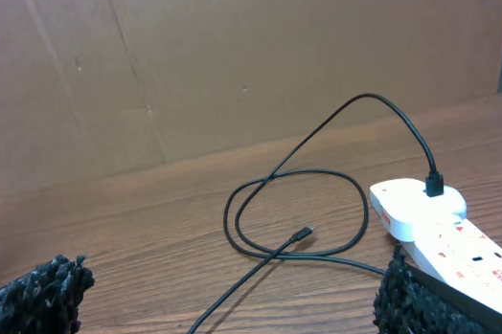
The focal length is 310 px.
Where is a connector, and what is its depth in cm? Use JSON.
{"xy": [435, 177], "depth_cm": 28.1}
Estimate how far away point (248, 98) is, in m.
0.598
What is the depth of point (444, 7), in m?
0.529
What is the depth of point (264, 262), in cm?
33.3
